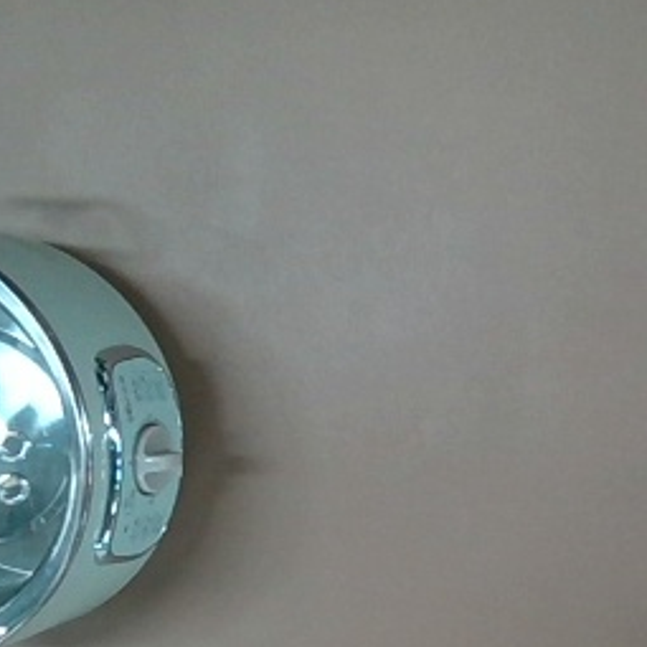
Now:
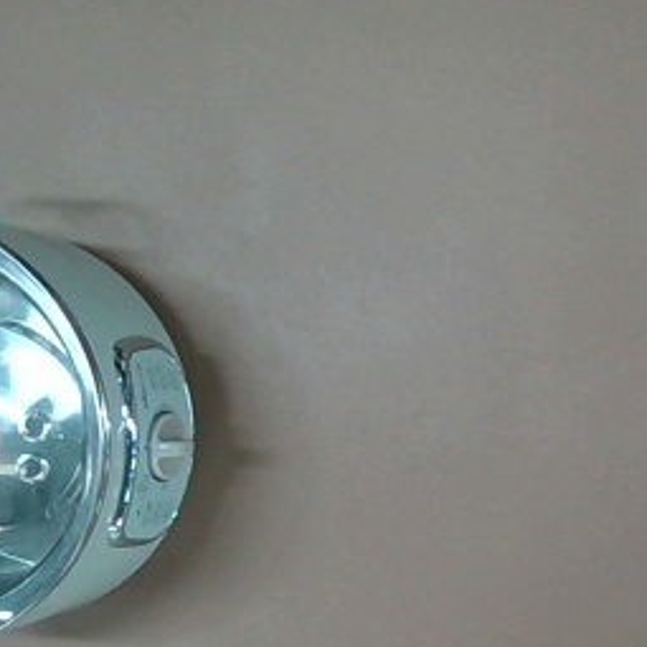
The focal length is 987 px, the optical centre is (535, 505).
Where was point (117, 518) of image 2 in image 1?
[104, 533]
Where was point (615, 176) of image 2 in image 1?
[617, 168]
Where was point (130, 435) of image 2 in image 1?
[115, 446]
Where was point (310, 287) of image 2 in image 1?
[302, 288]
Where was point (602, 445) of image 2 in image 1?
[606, 449]
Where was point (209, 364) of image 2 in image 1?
[199, 369]
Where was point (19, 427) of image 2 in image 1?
out of view
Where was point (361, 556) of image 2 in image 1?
[358, 565]
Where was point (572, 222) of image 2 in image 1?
[572, 217]
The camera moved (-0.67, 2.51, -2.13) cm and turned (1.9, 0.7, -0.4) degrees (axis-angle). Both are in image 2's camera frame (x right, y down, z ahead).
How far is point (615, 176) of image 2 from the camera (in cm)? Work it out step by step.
Same point in image 1: (617, 168)
Lens distortion: small
Without the rotation = (617, 168) rotated by (-1.9, -0.7, 0.4) degrees = (606, 205)
Parallax in y = 205 − 176 = 29 px
Pixels from centre = 205 − 505 = -300 px
Depth = (focal length × move down − pixels from centre × move ahead) ÷ parallax = (987 × 2.51 − (-300) × (-2.13)) ÷ 29 = (2477.37 − 639) ÷ 29 = 1838.37 ÷ 29 = 63.4 cm
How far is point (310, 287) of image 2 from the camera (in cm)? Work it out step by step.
Same point in image 1: (302, 288)
Lens distortion: small
Without the rotation = (302, 288) rotated by (-1.9, -0.7, 0.4) degrees = (292, 320)
Parallax in y = 320 − 287 = 33 px
Pixels from centre = 320 − 505 = -185 px
Depth = (focal length × move down − pixels from centre × move ahead) ÷ parallax = (987 × 2.51 − (-185) × (-2.13)) ÷ 33 = (2477.37 − 394.05) ÷ 33 = 2083.32 ÷ 33 = 63.1 cm
